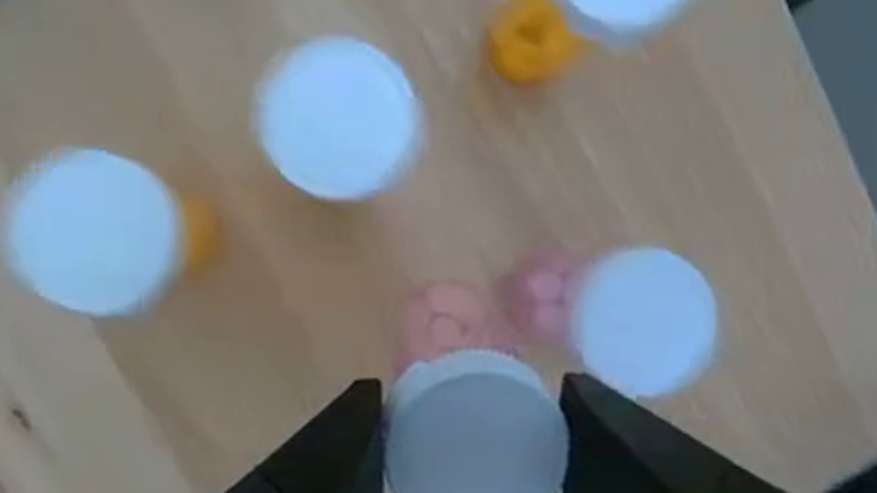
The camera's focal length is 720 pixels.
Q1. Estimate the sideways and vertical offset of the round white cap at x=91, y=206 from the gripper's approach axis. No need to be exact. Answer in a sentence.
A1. In the tool frame, pointing the fingers straight at the round white cap at x=91, y=206 calls for a shift of 2 inches to the left and 1 inch up.

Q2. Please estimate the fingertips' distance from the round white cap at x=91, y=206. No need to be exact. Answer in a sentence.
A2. Right now, the round white cap at x=91, y=206 is 3 inches from the gripper tips.

